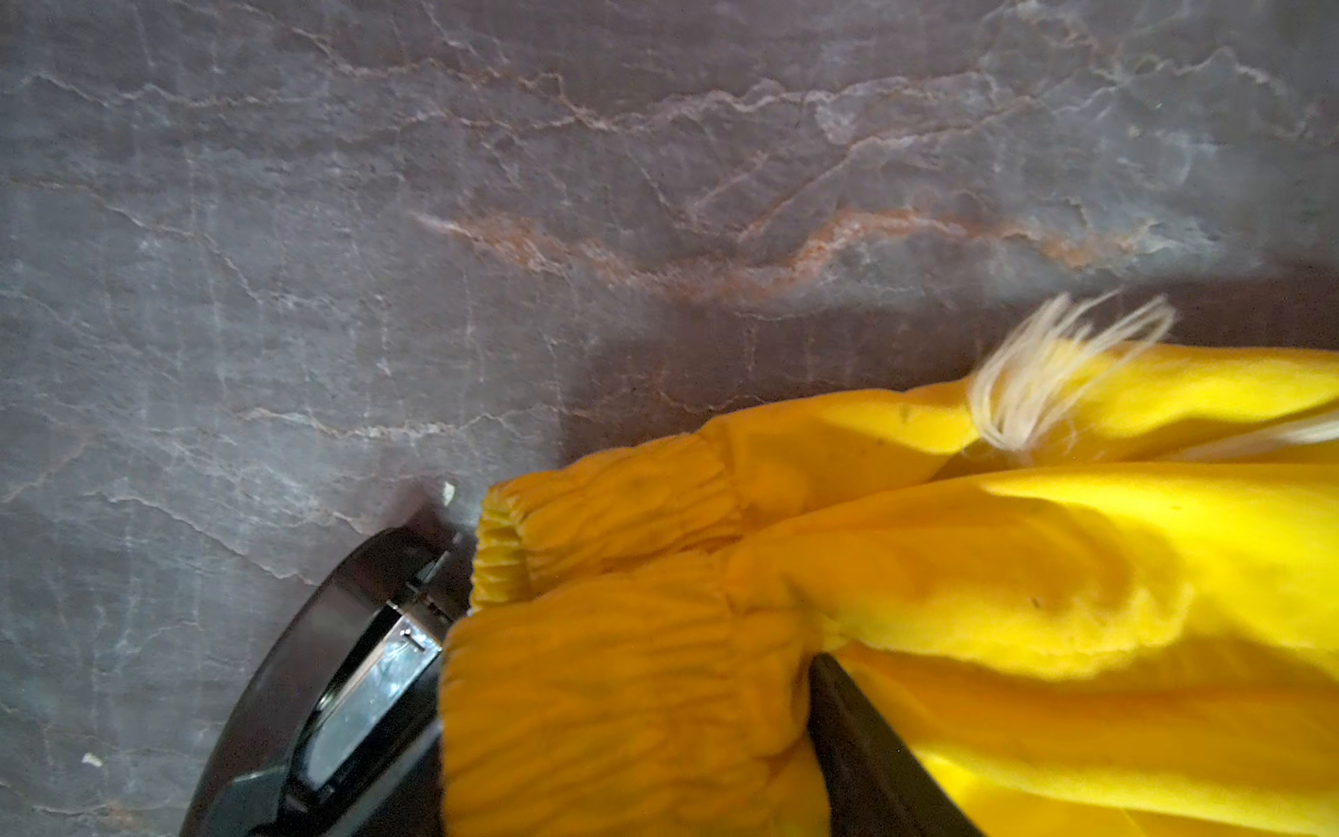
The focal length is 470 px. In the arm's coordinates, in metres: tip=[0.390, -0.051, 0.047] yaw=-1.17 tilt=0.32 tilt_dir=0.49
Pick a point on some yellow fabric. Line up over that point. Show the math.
Yellow fabric: at (1169, 640)
Where the gripper would land: (663, 588)
Offset right in the picture ≈ 0.103 m
Offset up in the picture ≈ 0.009 m, after correcting for the viewing angle (in raw pixels, the point is below the landing spot)
Picture right, in the arm's axes = (cos(yaw), sin(yaw)) = (cos(-1.17), sin(-1.17)) = (0.390, -0.921)
Picture up, in the arm's axes = (-sin(yaw), cos(yaw)) = (0.921, 0.390)
Move = offset right × picture right + offset up × picture up = 0.103 × (0.390, -0.921) + 0.009 × (0.921, 0.390) = (0.048, -0.091) m
New position = tip + move = (0.390, -0.051) + (0.048, -0.091) = (0.438, -0.142) m
Length of the move = √(0.048² + (-0.091)²) = 0.103 m
Lined up before moving (within 0.02 m)? 0.103 ≥ 0.02, so no
